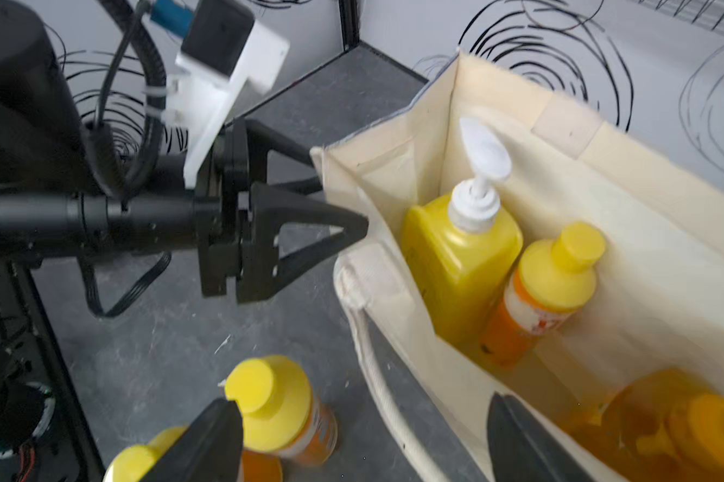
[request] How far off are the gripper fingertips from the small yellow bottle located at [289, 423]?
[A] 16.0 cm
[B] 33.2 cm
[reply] [A] 16.0 cm
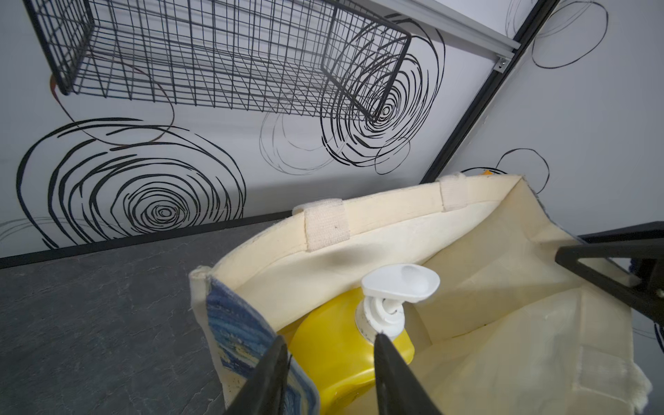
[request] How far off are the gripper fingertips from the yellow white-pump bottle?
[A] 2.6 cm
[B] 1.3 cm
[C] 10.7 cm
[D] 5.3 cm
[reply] [C] 10.7 cm
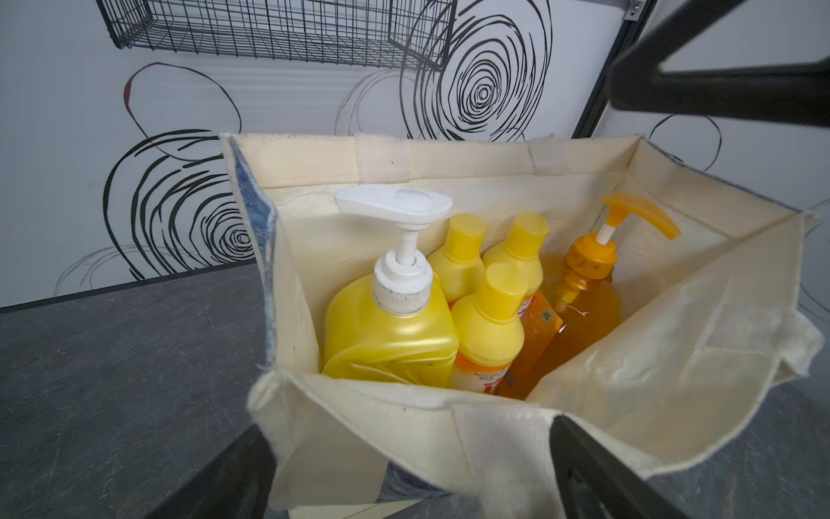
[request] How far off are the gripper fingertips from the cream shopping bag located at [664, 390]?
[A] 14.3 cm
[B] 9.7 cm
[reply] [A] 14.3 cm
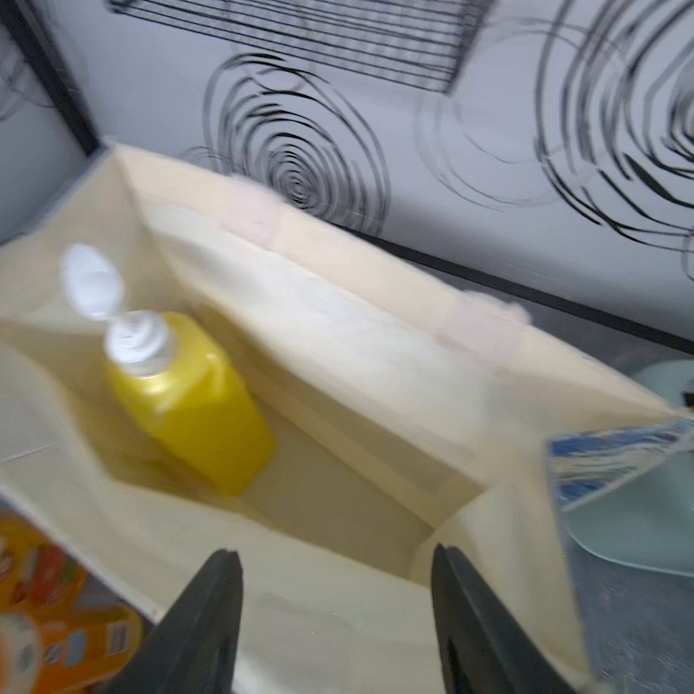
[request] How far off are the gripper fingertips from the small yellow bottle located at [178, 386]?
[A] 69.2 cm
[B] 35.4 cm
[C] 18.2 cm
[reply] [C] 18.2 cm
